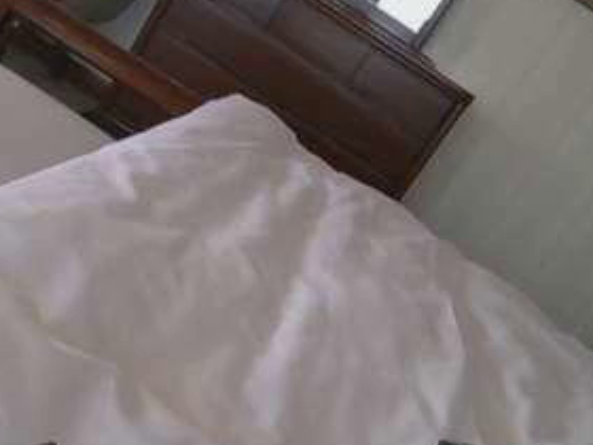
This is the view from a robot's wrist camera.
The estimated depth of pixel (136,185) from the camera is 31.6 inches.
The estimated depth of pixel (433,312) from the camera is 42.5 inches.
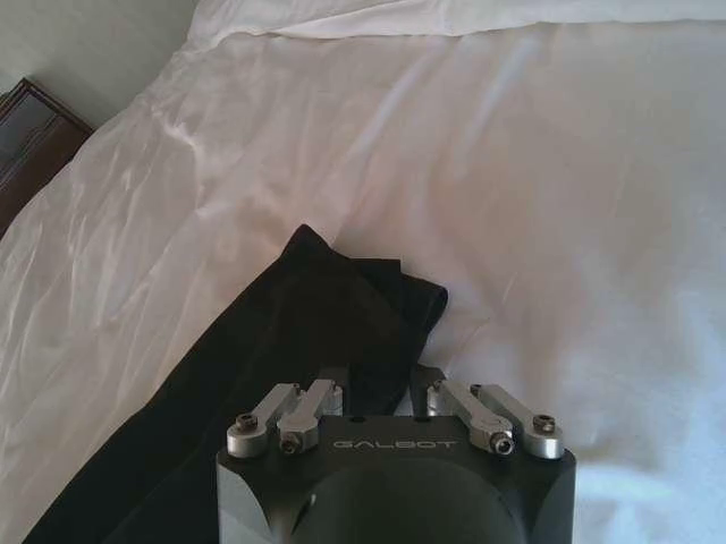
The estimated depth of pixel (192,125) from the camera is 29.1 inches.
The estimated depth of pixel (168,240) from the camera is 21.1 inches.
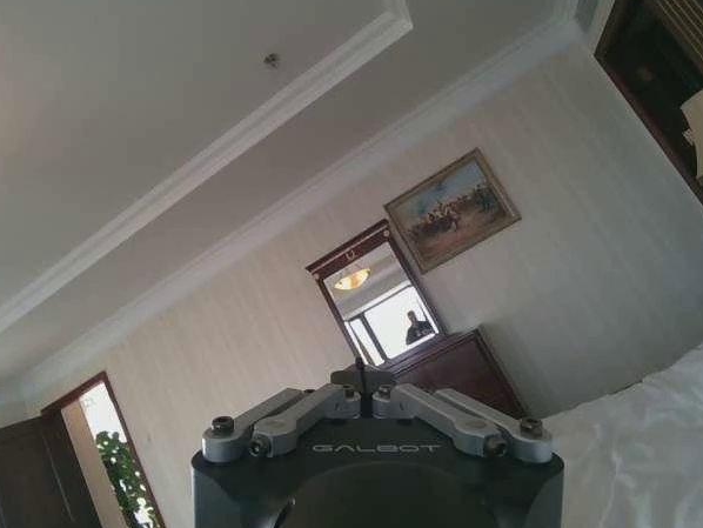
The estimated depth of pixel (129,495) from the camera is 167.3 inches.
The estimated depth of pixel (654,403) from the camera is 42.7 inches.
